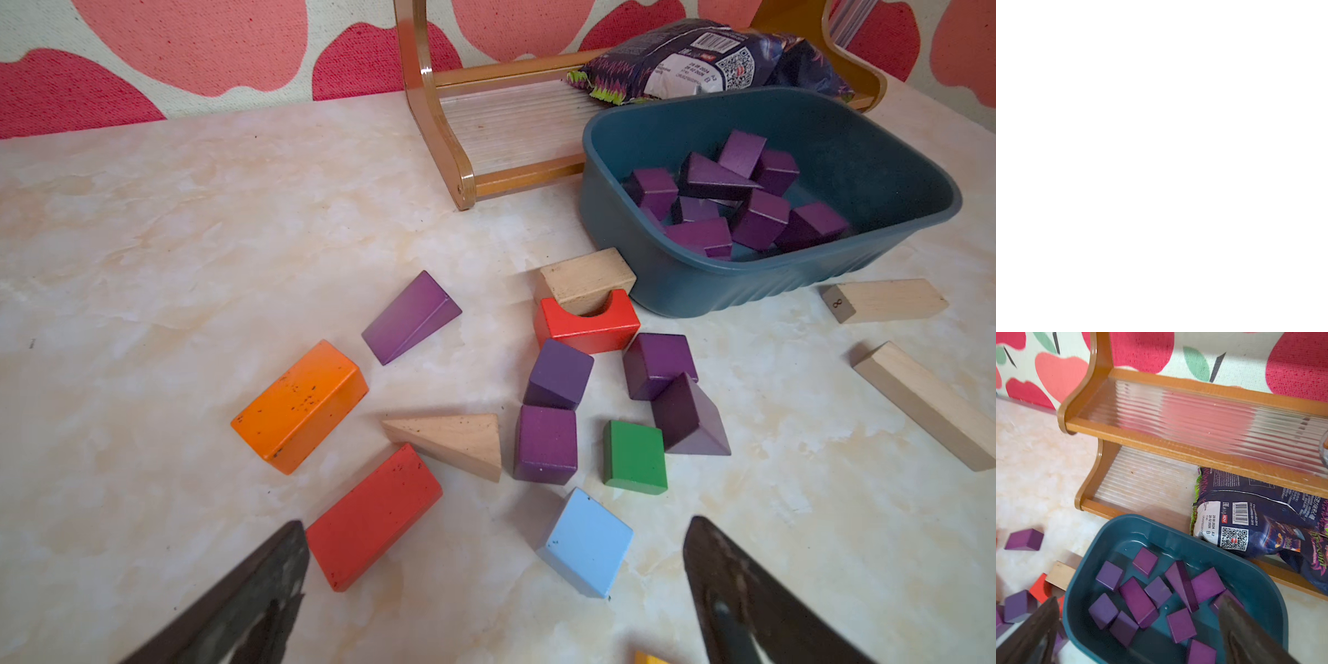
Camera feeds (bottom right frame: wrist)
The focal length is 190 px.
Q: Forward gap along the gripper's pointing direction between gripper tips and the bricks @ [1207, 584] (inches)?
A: Around 5.0 in.
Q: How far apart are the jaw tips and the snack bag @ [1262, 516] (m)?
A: Around 0.235 m.
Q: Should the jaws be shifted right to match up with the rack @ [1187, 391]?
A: Yes.
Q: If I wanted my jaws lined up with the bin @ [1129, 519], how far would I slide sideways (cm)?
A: 1.3 cm to the left.
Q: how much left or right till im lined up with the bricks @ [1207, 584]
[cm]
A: 9.6 cm to the right.
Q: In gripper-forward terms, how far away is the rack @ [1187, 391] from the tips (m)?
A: Around 0.264 m.
